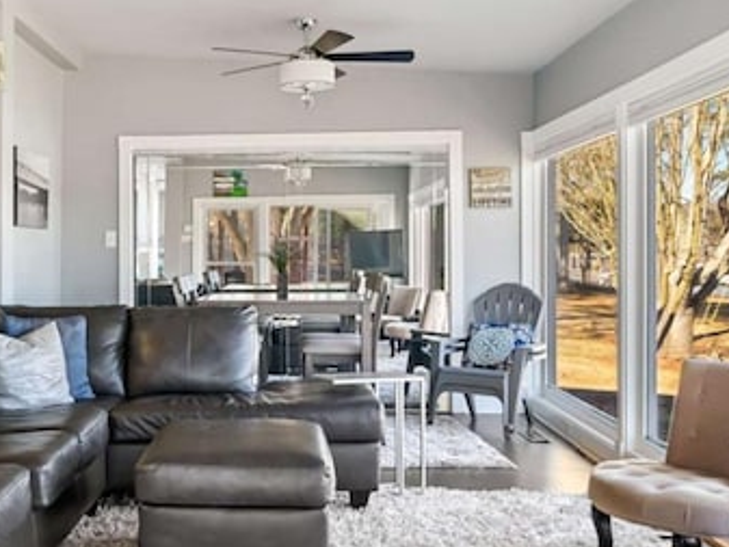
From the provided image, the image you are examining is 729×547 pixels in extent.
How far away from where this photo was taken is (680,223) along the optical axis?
167 inches

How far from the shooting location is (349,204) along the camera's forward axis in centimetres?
647

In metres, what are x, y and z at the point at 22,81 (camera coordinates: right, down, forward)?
(-2.22, -1.25, 4.77)

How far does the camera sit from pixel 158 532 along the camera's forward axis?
2.60 m

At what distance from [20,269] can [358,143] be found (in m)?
2.70

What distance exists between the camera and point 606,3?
4460mm

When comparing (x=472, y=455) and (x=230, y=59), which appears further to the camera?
(x=230, y=59)

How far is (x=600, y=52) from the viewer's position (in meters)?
4.93

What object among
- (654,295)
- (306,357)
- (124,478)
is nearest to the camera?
(124,478)

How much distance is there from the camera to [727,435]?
10.1ft

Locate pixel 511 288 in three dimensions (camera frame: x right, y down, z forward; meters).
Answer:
(1.07, 0.10, 6.11)

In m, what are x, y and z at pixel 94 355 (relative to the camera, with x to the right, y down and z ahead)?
(-1.44, 0.44, 4.06)

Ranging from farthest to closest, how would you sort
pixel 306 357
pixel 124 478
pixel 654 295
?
pixel 306 357 → pixel 654 295 → pixel 124 478

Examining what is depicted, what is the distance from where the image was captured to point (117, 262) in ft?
19.1

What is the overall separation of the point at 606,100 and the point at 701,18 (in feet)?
3.70

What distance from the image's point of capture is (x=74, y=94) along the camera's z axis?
18.9ft

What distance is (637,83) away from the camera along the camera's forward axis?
435cm

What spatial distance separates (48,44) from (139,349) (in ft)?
7.50

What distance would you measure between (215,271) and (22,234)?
2.06 m

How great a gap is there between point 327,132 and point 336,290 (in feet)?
4.39

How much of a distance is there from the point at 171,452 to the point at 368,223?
4081 mm

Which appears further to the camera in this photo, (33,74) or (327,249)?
(327,249)
